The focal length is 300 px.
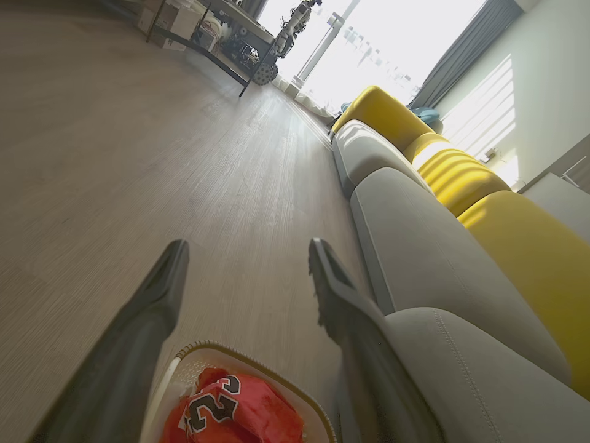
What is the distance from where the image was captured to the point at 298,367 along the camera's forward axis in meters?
0.765

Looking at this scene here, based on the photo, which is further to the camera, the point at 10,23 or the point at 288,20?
the point at 288,20

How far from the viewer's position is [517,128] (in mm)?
2377

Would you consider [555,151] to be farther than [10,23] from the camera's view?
Yes

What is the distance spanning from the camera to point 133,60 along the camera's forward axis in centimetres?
146.9

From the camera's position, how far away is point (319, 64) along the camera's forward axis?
359.3cm

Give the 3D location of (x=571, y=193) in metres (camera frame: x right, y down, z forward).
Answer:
(1.486, -0.152, 1.745)

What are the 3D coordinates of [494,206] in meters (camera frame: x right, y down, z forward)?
(1.060, -0.083, 1.728)

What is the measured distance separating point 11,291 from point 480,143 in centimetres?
304.9

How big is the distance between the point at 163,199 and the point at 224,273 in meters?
0.292

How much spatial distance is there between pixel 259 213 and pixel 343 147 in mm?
1482

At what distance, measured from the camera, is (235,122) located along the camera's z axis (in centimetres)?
174.8

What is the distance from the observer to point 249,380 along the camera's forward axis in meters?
0.465

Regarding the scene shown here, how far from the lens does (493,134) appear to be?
2.567 meters

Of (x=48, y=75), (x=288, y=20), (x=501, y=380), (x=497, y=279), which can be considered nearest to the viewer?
(x=501, y=380)

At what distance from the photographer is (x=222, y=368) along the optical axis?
0.474 m

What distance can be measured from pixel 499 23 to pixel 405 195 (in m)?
3.239

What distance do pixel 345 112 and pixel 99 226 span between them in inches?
108.50

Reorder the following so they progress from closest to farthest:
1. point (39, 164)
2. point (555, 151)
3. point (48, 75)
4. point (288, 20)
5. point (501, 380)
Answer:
point (501, 380), point (39, 164), point (48, 75), point (555, 151), point (288, 20)

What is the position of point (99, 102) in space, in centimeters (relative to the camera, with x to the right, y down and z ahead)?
(-71.3, -43.6, 100.0)

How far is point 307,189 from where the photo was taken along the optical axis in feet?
5.542

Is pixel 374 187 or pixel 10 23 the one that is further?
pixel 374 187

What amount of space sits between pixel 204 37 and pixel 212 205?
6.793ft
